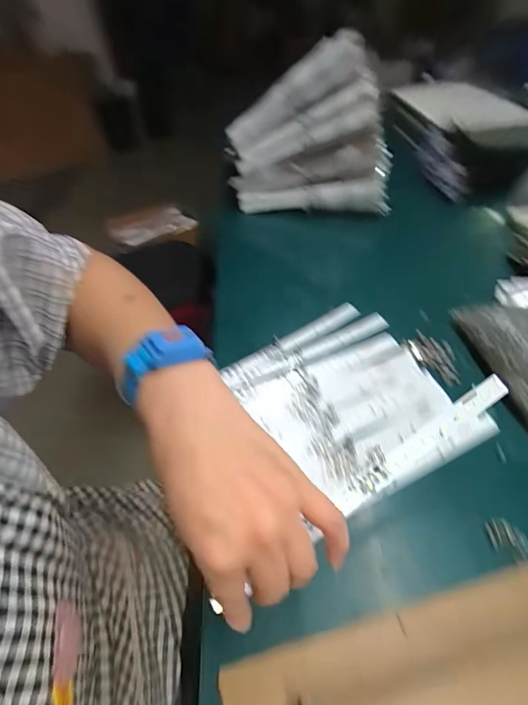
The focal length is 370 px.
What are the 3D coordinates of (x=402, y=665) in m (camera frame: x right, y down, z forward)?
(0.096, 0.217, 0.258)

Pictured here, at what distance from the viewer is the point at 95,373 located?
2.290 feet

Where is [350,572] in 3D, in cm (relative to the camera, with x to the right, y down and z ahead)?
(9.0, 23.0, 38.9)

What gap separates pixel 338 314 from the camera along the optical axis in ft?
1.787

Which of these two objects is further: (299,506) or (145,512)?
(145,512)

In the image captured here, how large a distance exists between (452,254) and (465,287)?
0.088 metres

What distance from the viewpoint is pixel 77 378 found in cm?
70.1

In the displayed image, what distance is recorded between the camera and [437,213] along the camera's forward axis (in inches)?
35.27

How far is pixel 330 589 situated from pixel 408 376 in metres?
0.247

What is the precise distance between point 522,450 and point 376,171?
2.107ft

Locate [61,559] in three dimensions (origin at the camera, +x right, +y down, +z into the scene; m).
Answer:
(-0.127, 0.130, 0.234)

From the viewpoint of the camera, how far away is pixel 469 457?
402mm

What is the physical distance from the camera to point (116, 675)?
0.278 m

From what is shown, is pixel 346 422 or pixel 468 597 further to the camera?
pixel 346 422

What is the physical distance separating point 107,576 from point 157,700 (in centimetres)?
10.6

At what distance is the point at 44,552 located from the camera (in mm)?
216

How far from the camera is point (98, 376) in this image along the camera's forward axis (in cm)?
70.1

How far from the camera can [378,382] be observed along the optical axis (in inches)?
17.34

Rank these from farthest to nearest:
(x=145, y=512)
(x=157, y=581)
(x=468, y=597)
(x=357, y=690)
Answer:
(x=145, y=512) → (x=157, y=581) → (x=468, y=597) → (x=357, y=690)

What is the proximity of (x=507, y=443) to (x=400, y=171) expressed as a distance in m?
0.778

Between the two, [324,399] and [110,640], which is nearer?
[110,640]

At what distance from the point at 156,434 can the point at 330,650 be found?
20.7 cm

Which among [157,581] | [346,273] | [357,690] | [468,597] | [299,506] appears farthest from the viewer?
[346,273]
